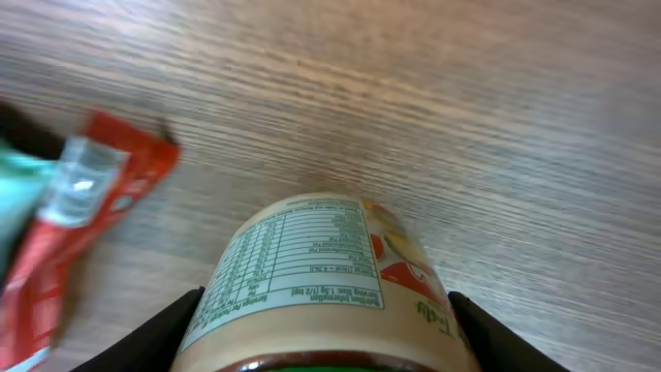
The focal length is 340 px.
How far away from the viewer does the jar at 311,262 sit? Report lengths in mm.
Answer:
68
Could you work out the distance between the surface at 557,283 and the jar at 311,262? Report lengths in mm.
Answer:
145
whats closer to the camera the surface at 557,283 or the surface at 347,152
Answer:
surface at 347,152
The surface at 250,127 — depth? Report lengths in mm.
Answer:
131
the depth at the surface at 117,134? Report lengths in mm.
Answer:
116
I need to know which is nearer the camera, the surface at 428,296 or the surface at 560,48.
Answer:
surface at 428,296
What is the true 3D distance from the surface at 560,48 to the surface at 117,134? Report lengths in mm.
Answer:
162
